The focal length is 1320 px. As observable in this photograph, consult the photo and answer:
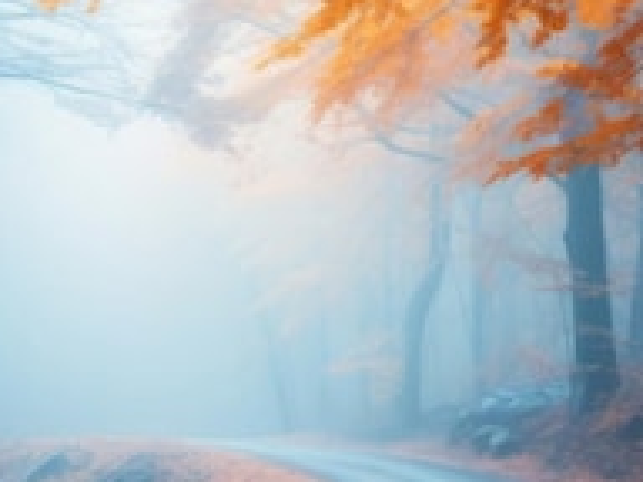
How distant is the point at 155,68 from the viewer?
2201cm

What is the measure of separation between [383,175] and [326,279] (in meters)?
8.04

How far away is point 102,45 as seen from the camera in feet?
65.8

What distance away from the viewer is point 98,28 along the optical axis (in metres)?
20.0

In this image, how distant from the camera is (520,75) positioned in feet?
88.0

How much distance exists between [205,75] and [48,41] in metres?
5.01

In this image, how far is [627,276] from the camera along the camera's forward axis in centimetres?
3723

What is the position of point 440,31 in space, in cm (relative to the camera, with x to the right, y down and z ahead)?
(115, -202, 1278)

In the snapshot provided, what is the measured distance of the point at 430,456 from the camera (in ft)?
103

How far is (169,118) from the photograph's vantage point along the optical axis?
2190 centimetres

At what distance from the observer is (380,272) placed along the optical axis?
172ft

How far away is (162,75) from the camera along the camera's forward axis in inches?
861

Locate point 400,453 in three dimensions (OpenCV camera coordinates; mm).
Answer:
(2009, 5422, 33443)

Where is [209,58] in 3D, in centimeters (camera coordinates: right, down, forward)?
(-198, -322, 2352)
